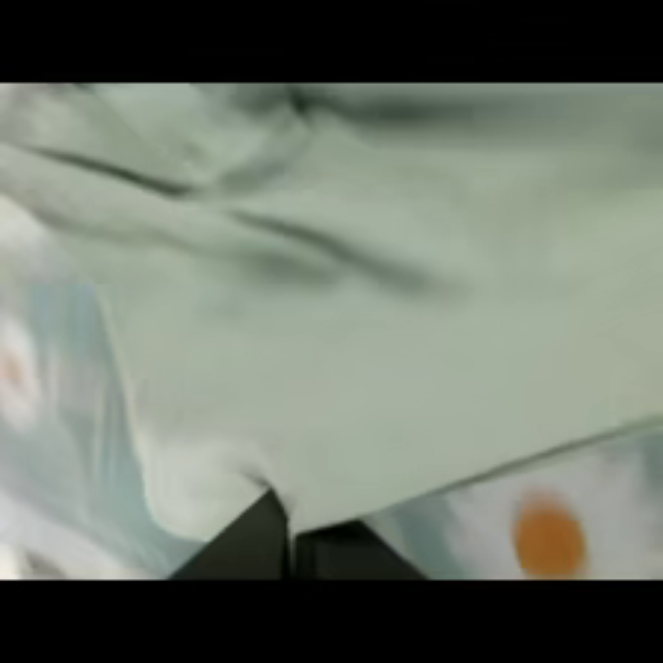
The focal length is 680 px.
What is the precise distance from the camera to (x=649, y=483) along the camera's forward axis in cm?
29.3

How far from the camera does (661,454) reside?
29.0 cm

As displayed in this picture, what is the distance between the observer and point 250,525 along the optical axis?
159mm

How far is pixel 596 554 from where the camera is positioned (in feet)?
1.02

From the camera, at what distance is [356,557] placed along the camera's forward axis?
0.14 metres
